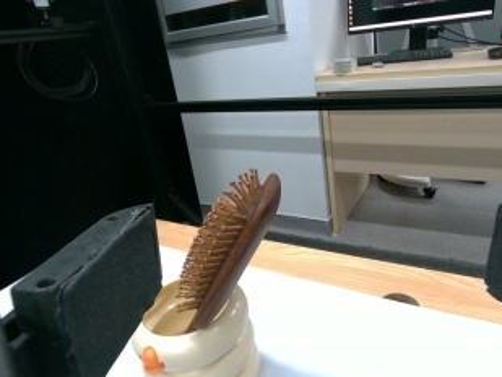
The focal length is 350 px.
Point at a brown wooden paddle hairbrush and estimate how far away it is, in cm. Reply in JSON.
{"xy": [231, 231], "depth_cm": 23.8}
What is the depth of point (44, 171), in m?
1.352
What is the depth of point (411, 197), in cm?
193.1
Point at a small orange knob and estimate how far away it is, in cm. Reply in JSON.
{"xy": [153, 366], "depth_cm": 26.8}
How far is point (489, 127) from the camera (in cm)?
121.3
